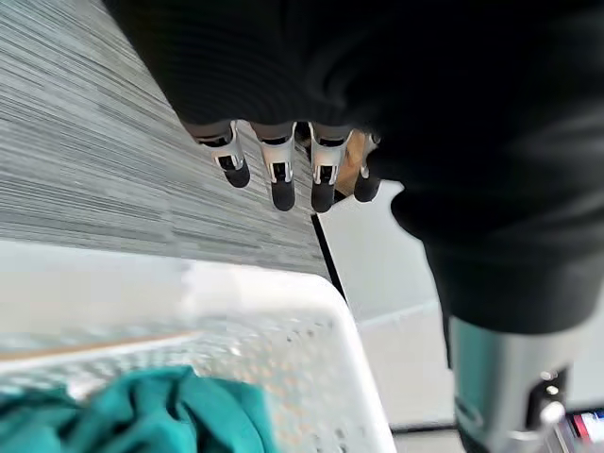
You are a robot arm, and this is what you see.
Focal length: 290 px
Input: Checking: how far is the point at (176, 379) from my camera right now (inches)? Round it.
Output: 7
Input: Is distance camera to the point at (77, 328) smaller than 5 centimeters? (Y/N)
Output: N
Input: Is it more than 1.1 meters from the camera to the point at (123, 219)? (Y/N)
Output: N
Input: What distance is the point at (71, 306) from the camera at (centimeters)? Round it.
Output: 10
